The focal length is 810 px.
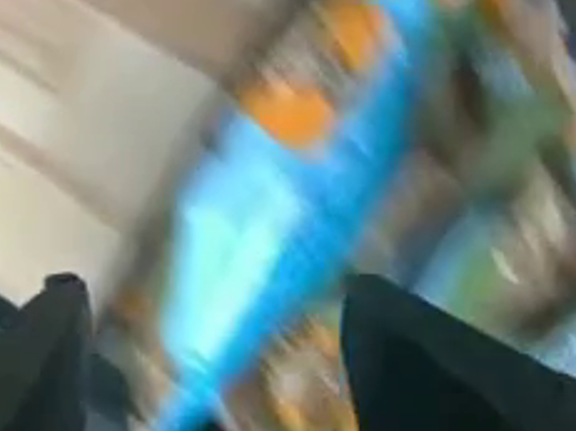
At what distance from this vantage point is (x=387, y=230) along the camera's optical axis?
0.186 meters

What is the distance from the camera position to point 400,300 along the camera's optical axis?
10.0cm

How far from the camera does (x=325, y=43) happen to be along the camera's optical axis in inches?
6.05

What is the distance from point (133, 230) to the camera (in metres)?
0.230

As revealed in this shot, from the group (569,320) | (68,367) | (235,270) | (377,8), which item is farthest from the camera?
(569,320)

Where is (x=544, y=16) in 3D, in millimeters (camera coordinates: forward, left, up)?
(169, -50, 40)

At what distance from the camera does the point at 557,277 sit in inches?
7.44

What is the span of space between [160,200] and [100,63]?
0.137 ft

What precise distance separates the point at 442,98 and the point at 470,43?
12mm

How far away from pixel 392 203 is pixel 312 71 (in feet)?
0.131

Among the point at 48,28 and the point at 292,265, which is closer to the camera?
the point at 292,265

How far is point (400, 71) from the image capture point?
0.517ft

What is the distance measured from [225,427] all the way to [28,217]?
0.082 meters

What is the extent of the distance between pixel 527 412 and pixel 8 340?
4.9 cm

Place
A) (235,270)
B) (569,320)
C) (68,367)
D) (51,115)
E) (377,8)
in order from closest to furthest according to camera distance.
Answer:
(68,367) → (377,8) → (235,270) → (569,320) → (51,115)

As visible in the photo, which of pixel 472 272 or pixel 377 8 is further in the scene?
pixel 472 272

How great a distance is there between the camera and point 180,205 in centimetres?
17.2

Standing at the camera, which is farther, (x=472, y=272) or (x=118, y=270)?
(x=118, y=270)

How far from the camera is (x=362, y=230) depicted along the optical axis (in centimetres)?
18.1

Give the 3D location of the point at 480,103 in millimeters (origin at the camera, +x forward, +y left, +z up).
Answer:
(174, -39, 23)

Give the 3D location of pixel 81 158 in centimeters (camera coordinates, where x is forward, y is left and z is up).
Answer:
(22.3, 5.8, 1.6)

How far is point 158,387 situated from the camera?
0.190 meters
